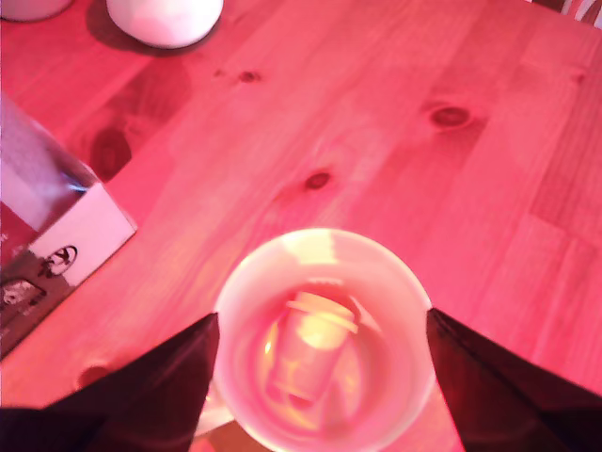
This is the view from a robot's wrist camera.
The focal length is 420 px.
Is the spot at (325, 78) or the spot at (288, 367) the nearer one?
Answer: The spot at (288, 367)
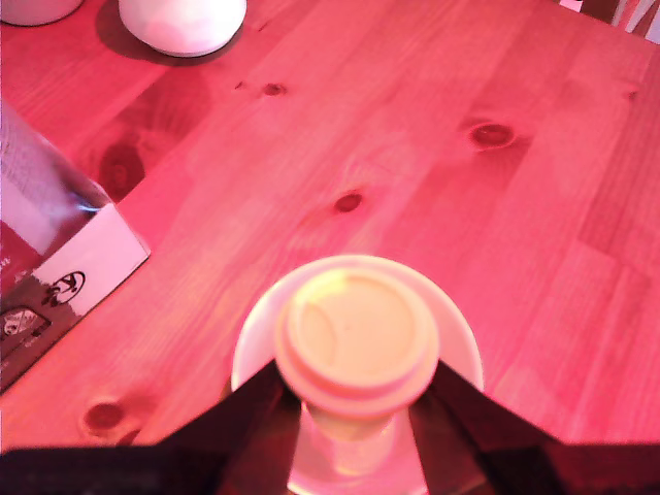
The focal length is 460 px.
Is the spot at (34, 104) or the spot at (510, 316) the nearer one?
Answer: The spot at (510, 316)
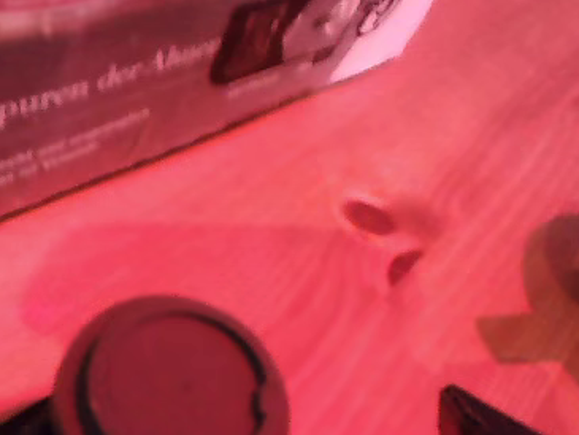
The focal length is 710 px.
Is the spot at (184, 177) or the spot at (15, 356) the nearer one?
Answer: The spot at (15, 356)
